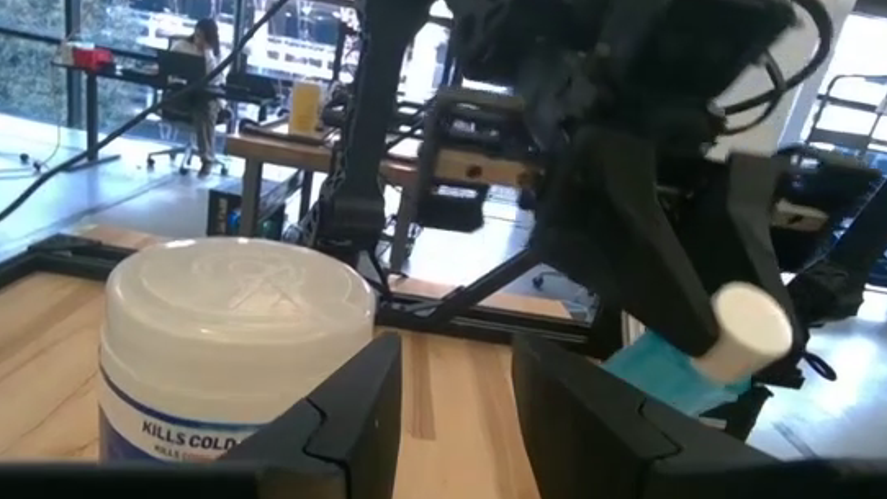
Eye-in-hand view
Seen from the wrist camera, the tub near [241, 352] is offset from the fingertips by 67 mm to the left.
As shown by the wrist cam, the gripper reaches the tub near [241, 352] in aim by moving down.
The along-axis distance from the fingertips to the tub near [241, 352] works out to 57 mm.
